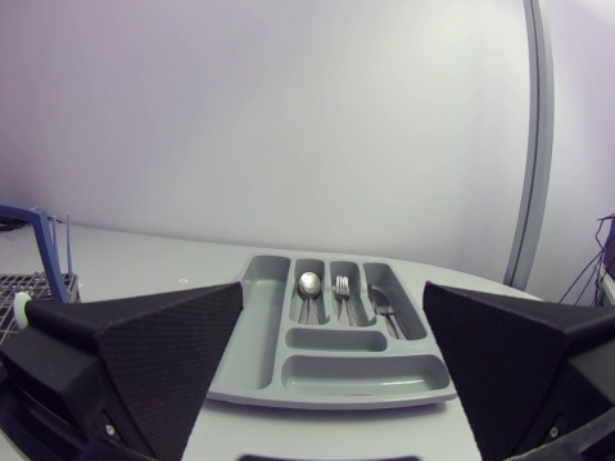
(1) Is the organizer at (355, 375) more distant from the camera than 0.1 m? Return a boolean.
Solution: True
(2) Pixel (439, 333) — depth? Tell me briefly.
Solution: That's 0.093 m.
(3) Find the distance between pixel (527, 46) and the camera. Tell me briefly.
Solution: Depth: 0.648 m.
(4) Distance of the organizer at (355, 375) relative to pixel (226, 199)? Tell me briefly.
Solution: Around 0.610 m.
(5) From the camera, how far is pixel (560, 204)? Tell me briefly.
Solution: 0.774 m, roughly.
